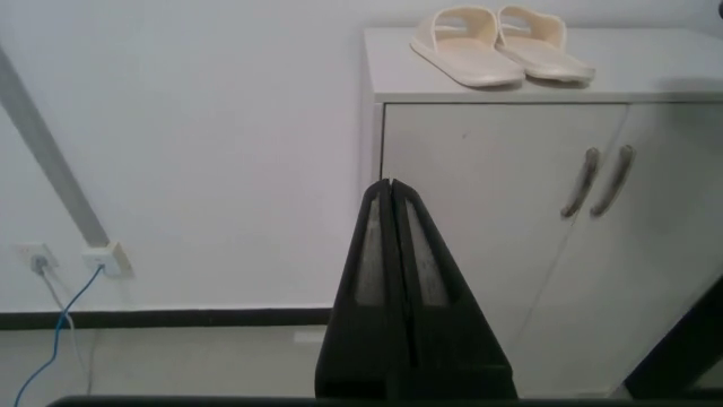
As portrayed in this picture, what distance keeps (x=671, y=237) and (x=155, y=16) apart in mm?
684

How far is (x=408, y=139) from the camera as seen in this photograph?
319 millimetres

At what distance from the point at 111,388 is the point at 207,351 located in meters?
0.182

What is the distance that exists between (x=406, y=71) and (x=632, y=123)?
207mm

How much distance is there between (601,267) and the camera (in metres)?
0.445

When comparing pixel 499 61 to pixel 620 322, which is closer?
pixel 499 61

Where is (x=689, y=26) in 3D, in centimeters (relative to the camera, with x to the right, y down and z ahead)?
(47.3, -26.3, 52.8)

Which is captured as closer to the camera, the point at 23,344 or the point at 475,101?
the point at 475,101

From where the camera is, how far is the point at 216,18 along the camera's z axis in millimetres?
479

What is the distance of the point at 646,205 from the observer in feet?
1.277

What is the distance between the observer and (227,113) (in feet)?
1.812

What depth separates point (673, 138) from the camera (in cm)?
34.2

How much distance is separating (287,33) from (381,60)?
0.200m

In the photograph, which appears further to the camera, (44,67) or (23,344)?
(23,344)

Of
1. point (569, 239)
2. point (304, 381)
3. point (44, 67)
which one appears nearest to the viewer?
point (569, 239)

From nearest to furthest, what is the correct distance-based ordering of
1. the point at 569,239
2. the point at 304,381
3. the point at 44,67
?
the point at 569,239 → the point at 44,67 → the point at 304,381

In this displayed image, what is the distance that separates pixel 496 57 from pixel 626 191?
0.640 feet

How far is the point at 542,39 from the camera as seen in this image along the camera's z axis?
0.377 metres

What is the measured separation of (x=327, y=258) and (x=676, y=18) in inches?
26.24

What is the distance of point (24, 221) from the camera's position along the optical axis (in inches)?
25.68

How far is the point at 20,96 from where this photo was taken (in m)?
0.523

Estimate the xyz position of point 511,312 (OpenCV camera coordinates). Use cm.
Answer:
(20.1, 13.6, 49.0)

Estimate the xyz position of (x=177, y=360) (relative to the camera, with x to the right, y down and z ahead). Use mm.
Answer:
(-386, 319, 787)
